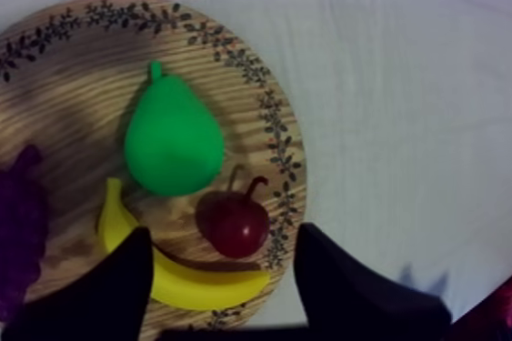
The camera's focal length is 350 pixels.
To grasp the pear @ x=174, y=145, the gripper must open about 3 inches.
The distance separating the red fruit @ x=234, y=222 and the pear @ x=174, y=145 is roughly 3 inches.
